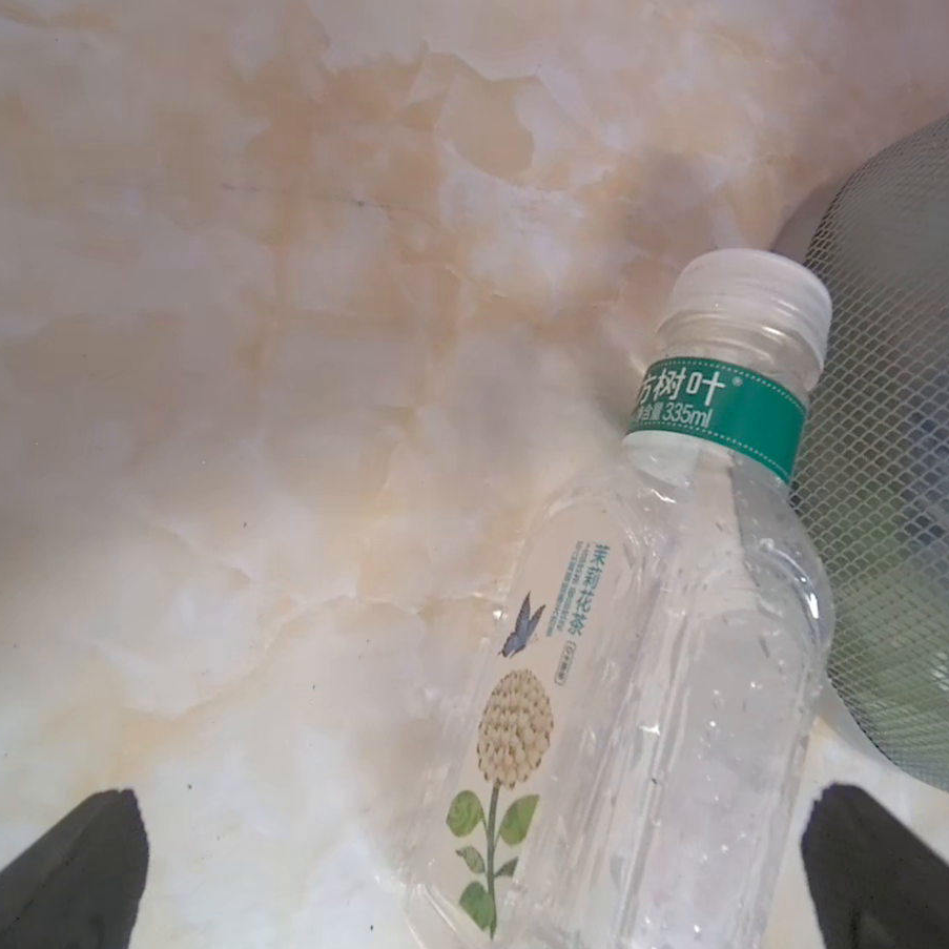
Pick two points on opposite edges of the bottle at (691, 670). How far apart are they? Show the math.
Physical span ≈ 7.0 cm
Endpoints: (496, 627), (815, 698)
Span in pixels = sqrt((815 - 496)^2 + (698 - 627)^2) = 327 px
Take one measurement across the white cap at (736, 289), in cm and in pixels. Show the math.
Physical span ≈ 3.8 cm
Endpoints: (681, 271), (830, 319)
Span in pixels = sqrt((830 - 681)^2 + (319 - 271)^2) = 157 px
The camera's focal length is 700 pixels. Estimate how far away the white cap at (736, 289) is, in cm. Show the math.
Depth = focal length * physical span / span in pixels = 700 * 3.8 / 157 = 16.9 cm
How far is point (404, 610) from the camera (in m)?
0.166
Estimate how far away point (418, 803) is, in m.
0.164
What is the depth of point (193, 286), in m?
0.149
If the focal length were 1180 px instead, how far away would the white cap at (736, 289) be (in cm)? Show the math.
Depth = focal length * physical span / span in pixels = 1180 * 3.8 / 157 = 28.6 cm
